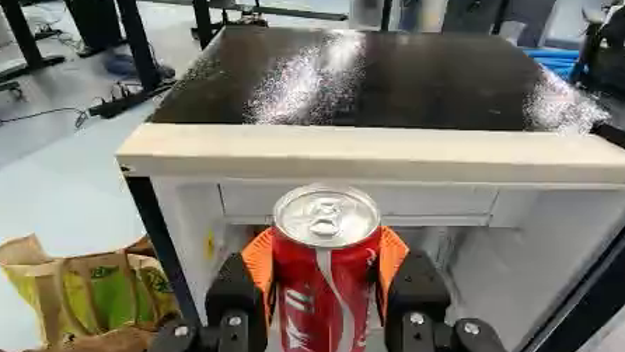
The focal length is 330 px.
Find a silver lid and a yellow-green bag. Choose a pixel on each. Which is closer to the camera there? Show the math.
Silver lid: at (324, 218), depth: about 15.9 cm
Yellow-green bag: at (90, 295), depth: about 84.6 cm
Depths: 15.9 < 84.6
Closer to the camera: silver lid
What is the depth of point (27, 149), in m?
1.652
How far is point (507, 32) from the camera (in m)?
2.659
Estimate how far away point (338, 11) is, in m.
4.093
